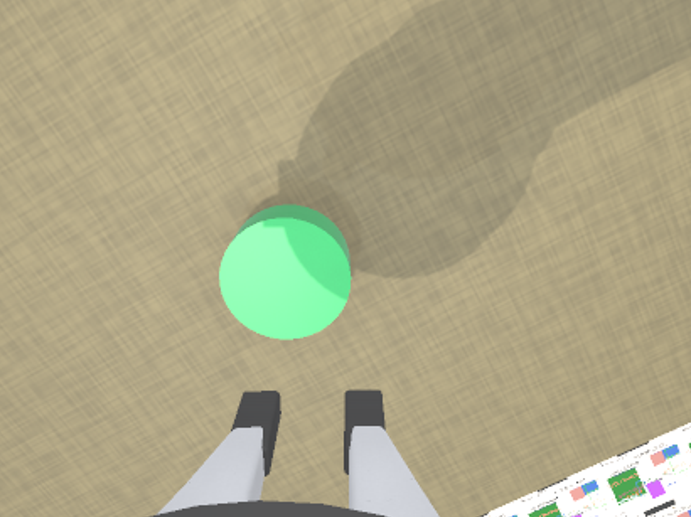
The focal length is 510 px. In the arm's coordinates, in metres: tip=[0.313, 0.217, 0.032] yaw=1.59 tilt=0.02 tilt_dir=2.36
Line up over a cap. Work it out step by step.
Cap: pixel (287, 271)
Going straight down, the gripper lands at: (321, 297)
Error right in the image ≈ -0.012 m
Error up in the image ≈ 0.010 m
Image right, in the arm's axes = (cos(yaw), sin(yaw)) = (cos(1.59), sin(1.59)) = (-0.019, 1.000)
Image up, in the arm's axes = (-sin(yaw), cos(yaw)) = (-1.000, -0.019)
Move = error right × image right + error up × image up = -0.012 × (-0.019, 1.000) + 0.010 × (-1.000, -0.019) = (-0.010, -0.012) m
New position = tip + move = (0.313, 0.217) + (-0.010, -0.012) = (0.303, 0.205) m
Distance to move = √((-0.010)² + (-0.012)²) = 0.016 m
Lined up before the move (within 0.02 m)? 0.016 < 0.02, so yes
